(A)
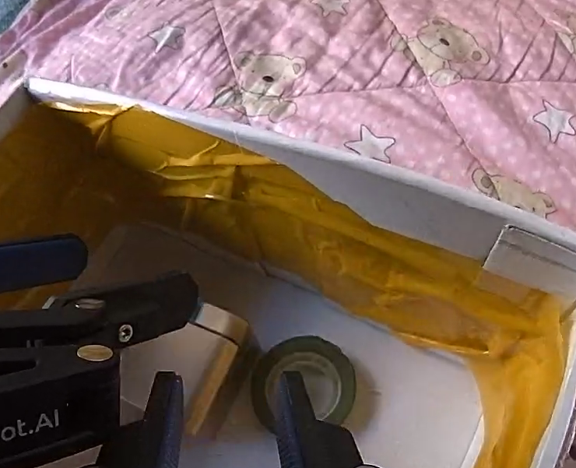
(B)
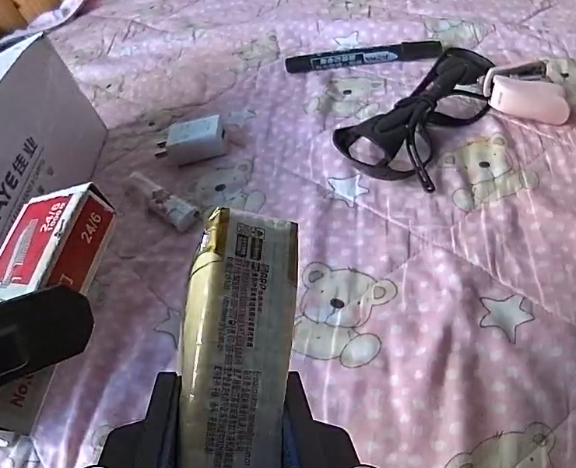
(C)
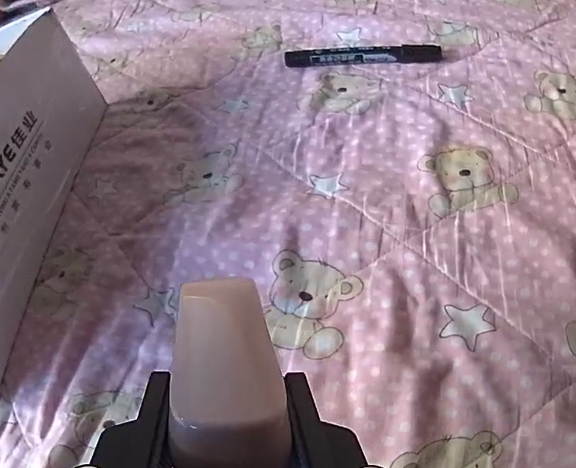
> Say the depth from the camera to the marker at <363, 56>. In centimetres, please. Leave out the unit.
38.0
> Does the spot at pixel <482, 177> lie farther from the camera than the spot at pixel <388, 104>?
no
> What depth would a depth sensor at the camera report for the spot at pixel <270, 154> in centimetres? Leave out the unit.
33.7
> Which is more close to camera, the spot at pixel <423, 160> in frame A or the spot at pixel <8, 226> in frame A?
spot at pixel <8, 226> in frame A
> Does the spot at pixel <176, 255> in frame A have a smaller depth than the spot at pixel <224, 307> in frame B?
no
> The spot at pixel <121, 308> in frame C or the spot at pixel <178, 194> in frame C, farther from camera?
spot at pixel <178, 194> in frame C
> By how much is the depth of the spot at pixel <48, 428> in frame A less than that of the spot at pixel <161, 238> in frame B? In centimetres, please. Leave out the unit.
24.2
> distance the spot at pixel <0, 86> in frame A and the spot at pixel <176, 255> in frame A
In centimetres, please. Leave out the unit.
27.9
